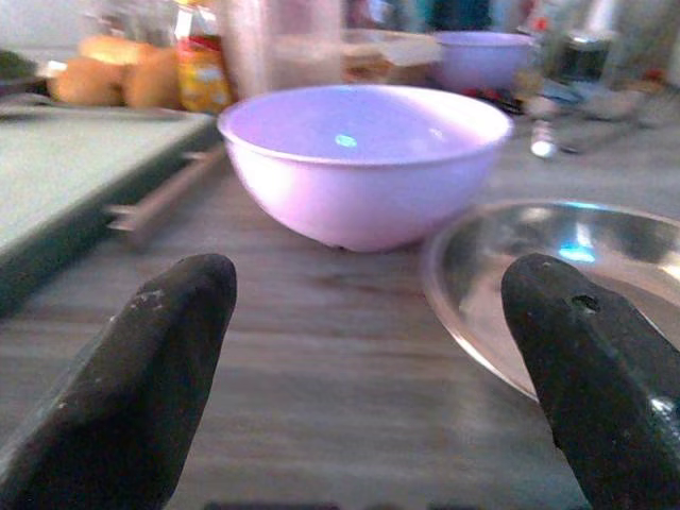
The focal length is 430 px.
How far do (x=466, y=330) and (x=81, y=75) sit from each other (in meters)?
0.440

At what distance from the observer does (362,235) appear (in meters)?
0.191

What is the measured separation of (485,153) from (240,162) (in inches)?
4.12

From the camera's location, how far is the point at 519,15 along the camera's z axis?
55.7 cm

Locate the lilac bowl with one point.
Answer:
(361, 158)

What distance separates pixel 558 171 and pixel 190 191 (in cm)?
25.8

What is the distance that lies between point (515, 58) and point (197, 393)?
1.607 feet

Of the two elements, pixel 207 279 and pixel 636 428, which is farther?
pixel 207 279

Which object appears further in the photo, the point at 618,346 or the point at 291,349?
the point at 291,349

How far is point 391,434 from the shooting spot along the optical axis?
13.3 centimetres

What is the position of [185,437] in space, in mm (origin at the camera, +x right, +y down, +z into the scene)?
(-27, 32, 72)

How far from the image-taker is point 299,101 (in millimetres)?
266

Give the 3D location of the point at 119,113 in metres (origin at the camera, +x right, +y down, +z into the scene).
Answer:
(-0.199, -0.122, 0.377)

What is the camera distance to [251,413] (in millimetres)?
138

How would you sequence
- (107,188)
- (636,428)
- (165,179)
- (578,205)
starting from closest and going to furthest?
(636,428) < (578,205) < (107,188) < (165,179)

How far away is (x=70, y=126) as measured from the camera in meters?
0.349

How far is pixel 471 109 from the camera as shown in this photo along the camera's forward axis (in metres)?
0.239

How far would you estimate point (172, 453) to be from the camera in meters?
0.068
